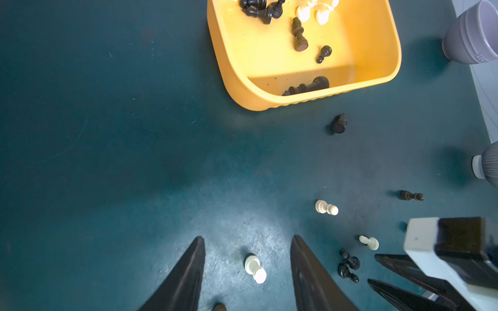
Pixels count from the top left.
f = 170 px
to get to the brown pawn @ (301, 42), which way does the gripper go and how far on each axis
Answer in millimetres.
Right 74 mm, up 105 mm and forward 210 mm
to get to the white pawn @ (251, 264), which way does the gripper go and how far on each axis
Answer in millimetres.
Right 5 mm, down 97 mm and forward 53 mm
to get to the yellow storage box @ (261, 65), which way does the gripper go and how far on each axis
Answer in millimetres.
Right 19 mm, up 79 mm and forward 185 mm
